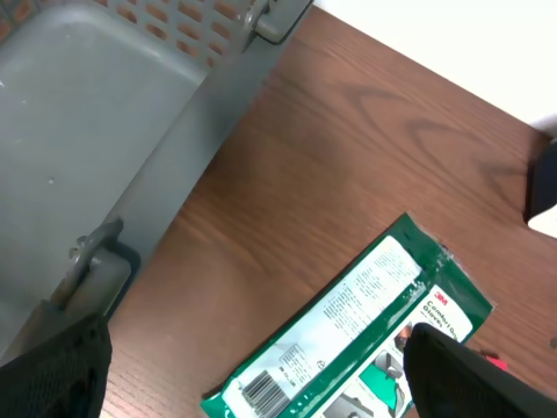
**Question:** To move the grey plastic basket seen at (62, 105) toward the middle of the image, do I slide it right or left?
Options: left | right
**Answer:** right

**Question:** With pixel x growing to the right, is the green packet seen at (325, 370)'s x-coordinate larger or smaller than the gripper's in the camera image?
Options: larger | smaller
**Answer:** larger

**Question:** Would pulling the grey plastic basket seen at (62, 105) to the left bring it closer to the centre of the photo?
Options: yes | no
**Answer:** no

